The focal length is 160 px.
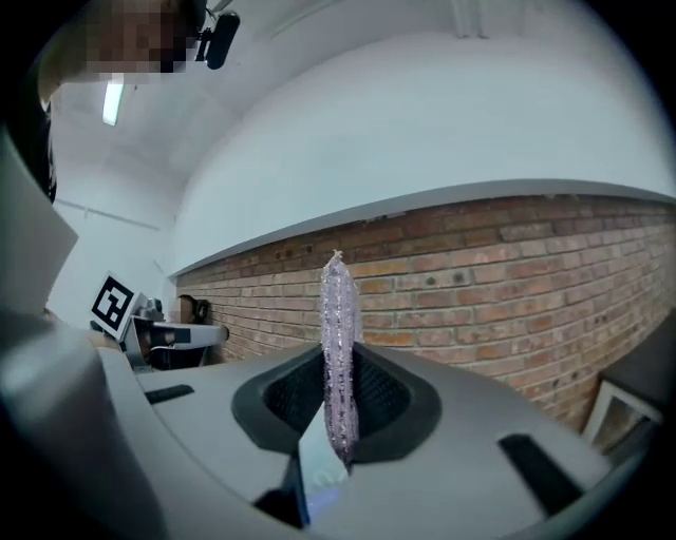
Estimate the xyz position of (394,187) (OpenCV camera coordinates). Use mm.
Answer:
(147, -213, 394)

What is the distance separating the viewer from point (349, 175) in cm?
46.2

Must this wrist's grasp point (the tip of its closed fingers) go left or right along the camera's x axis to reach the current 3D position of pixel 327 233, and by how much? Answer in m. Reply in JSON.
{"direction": "left", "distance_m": 0.040}

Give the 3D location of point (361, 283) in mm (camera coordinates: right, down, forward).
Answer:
(76, 60, 545)

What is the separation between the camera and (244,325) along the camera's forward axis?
2.638ft

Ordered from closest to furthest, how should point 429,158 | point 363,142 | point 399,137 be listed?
1. point 429,158
2. point 399,137
3. point 363,142

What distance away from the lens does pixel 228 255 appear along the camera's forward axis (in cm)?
88.7

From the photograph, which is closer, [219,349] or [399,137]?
[399,137]

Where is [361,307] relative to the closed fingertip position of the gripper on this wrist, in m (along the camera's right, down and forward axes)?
(0.082, 0.089, 0.425)

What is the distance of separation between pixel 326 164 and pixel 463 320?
67.2cm

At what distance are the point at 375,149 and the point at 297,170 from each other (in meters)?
0.314

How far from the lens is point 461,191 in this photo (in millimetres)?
342

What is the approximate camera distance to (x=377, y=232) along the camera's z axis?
542 mm

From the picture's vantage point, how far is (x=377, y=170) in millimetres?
421

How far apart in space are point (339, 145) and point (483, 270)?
0.633 metres

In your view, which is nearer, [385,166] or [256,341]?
[385,166]

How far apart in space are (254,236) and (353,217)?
0.429 metres

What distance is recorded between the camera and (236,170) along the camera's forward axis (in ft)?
2.772

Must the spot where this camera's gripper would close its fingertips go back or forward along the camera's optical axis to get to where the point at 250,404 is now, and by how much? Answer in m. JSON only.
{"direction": "back", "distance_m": 0.068}

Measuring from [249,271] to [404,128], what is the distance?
0.963 metres

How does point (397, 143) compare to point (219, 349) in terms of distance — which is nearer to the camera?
point (397, 143)

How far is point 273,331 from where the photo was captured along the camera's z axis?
2.286 ft

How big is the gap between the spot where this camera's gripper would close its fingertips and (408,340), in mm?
445

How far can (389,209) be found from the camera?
1.503 ft

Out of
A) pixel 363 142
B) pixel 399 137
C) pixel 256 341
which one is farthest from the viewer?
pixel 256 341

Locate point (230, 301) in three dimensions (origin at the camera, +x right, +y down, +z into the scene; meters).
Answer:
(-0.698, 0.226, 0.898)

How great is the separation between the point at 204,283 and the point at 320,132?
1.433 meters
